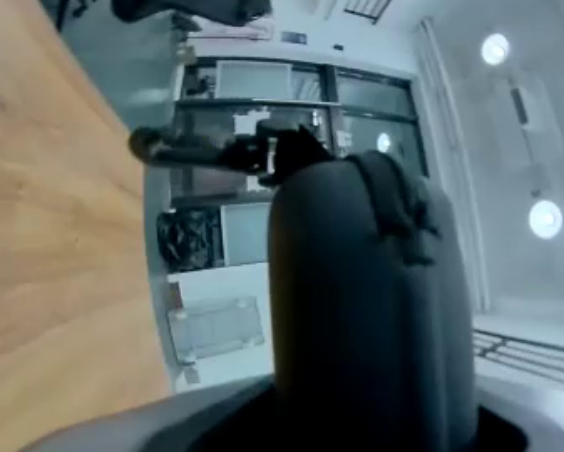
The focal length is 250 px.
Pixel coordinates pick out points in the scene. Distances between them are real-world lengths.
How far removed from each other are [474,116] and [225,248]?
4.496 meters

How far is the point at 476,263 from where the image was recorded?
318.6 centimetres

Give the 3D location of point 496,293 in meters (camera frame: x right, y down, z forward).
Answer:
(3.361, 1.047, 2.989)

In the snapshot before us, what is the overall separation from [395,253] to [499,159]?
448.6 cm

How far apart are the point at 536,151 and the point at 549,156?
0.713ft

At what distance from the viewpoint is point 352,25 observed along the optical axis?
385.0 centimetres

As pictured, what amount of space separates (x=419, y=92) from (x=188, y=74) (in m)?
3.931

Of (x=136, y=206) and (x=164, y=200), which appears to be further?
(x=164, y=200)

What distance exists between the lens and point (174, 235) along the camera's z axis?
299.4 centimetres

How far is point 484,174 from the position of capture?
323.6cm

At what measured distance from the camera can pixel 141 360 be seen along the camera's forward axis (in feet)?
2.017

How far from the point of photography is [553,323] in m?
1.995

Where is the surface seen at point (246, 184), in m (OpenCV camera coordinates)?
(-0.501, -0.579, 3.649)

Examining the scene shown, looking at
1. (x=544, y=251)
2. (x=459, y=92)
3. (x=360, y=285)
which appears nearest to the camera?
(x=360, y=285)

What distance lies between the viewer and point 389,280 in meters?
0.069

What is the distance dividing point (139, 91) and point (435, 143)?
4209 mm

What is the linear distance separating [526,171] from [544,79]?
1.396m

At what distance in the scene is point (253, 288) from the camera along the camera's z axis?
123.29 inches

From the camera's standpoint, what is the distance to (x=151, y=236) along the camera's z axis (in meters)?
2.731

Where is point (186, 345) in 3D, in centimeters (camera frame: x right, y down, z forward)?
(-117.0, 136.1, 280.1)

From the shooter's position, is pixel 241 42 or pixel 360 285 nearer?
pixel 360 285

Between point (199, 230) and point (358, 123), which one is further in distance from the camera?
point (358, 123)

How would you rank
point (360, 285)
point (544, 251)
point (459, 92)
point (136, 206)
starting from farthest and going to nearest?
point (459, 92) → point (544, 251) → point (136, 206) → point (360, 285)
